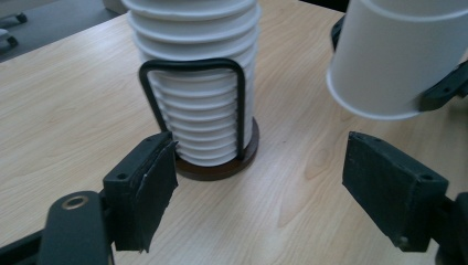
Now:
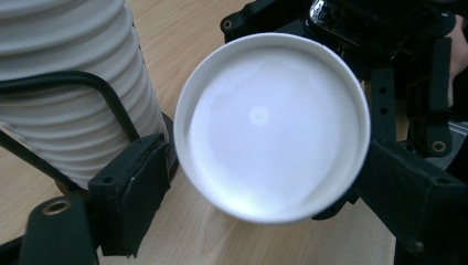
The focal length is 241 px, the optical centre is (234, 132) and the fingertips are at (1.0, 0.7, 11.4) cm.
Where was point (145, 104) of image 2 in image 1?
[249, 95]
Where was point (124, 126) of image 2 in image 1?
[239, 106]
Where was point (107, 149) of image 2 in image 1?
[219, 125]
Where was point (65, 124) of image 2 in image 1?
[201, 99]
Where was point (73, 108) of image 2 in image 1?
[211, 87]
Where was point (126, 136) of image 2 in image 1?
[236, 115]
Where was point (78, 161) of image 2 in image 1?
[195, 132]
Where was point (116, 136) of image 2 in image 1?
[229, 115]
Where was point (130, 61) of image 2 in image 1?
[252, 58]
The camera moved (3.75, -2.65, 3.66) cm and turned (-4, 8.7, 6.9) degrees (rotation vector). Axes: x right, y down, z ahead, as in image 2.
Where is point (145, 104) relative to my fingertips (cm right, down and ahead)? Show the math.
In image 1: (249, 95)
Lens distortion: small
With the camera's turn undone = (249, 95) rotated by (4, -8.7, -6.9) degrees = (207, 78)
Parallax in x = 207 − 145 = 62 px
Pixels from centre = 207 − 234 = -27 px
Depth = (focal length × move right − pixels from centre × move ahead) ÷ parallax = (241 × 3.75 − (-27) × 3.66) ÷ 62 = (903.75 − (-98.82)) ÷ 62 = 1002.57 ÷ 62 = 16.2 cm
Right of the camera = (x − centre x) × depth ÷ focal length = (145 − 234) × 16.2 ÷ 241 = -6.0 cm
Down from the camera = (y − centre y) × depth ÷ focal length = (104 − 132) × 16.2 ÷ 241 = -1.9 cm
From the fingertips = (right, down, depth) − fingertips = (-6.0, -1.9, 16.2) − (1.0, 0.7, 11.4) = (-7.0, -2.6, 4.8) cm
Between the fingers? no
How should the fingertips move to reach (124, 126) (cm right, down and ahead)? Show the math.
In image 1: (239, 106)
Lens distortion: small
With the camera's turn undone = (239, 106) rotated by (4, -8.7, -6.9) degrees = (198, 90)
Parallax in x = 198 − 124 = 74 px
Pixels from centre = 198 − 234 = -36 px
Depth = (focal length × move right − pixels from centre × move ahead) ÷ parallax = (241 × 3.75 − (-36) × 3.66) ÷ 74 = (903.75 − (-131.76)) ÷ 74 = 1035.51 ÷ 74 = 14.0 cm
Right of the camera = (x − centre x) × depth ÷ focal length = (124 − 234) × 14.0 ÷ 241 = -6.4 cm
Down from the camera = (y − centre y) × depth ÷ focal length = (126 − 132) × 14.0 ÷ 241 = -0.3 cm
From the fingertips = (right, down, depth) − fingertips = (-6.4, -0.3, 14.0) − (1.0, 0.7, 11.4) = (-7.4, -1.0, 2.6) cm
Between the fingers? no
